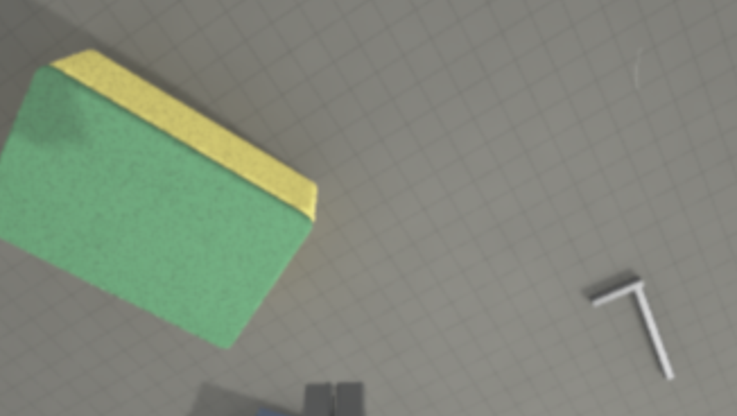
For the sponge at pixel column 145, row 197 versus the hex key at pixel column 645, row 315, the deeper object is the hex key.
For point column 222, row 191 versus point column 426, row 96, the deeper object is point column 426, row 96.
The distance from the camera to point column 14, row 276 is 10.1 in.
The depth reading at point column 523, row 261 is 10.4 in.
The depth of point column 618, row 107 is 9.4 in.
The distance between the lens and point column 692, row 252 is 10.4 in.
